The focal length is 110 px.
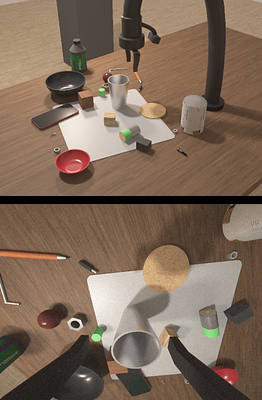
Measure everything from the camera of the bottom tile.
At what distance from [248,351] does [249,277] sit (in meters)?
0.231

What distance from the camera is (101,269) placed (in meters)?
0.219

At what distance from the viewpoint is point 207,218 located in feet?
0.630

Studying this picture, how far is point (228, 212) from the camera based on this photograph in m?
0.180

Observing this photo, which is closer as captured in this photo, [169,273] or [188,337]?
[169,273]

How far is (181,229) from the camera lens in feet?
0.645

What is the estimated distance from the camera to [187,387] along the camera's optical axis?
36.5cm

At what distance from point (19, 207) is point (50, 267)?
0.101 m

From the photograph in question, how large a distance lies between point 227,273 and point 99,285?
0.274m

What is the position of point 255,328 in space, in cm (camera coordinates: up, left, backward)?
(-7.1, -33.0, -28.3)

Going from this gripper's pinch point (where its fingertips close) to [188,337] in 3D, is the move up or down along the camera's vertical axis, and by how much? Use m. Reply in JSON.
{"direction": "down", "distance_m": 0.057}

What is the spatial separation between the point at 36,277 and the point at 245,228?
380 millimetres

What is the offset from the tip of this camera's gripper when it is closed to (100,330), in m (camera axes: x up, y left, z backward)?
(-0.032, 0.071, -0.156)

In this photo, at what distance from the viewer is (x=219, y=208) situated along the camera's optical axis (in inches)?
7.34

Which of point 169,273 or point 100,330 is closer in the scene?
point 169,273

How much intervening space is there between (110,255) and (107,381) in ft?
1.239

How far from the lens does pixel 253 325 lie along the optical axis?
0.279 metres

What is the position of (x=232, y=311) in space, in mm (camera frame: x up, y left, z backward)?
(-22, -233, -244)

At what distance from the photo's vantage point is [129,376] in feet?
1.062

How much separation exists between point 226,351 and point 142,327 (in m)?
0.324

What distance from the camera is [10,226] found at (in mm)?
189

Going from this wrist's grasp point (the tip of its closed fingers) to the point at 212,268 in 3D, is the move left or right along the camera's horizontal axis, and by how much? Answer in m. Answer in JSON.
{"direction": "right", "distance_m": 0.172}

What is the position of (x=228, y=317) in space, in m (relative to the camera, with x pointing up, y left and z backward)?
(-0.038, -0.236, -0.258)

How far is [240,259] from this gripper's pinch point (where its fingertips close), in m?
0.284
